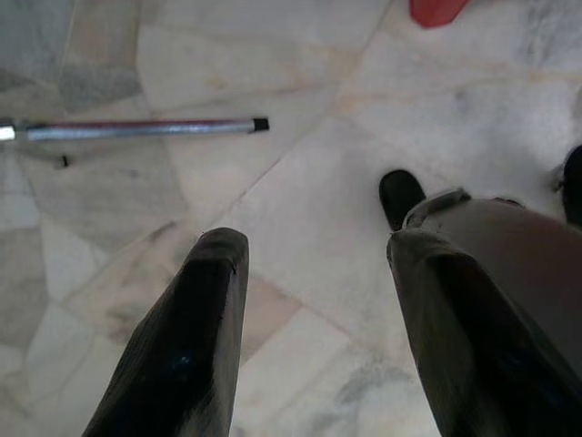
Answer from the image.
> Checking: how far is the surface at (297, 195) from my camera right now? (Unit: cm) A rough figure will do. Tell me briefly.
Roughly 64 cm from the viewpoint.
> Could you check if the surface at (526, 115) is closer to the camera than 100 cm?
Yes
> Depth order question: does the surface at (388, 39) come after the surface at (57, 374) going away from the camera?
No
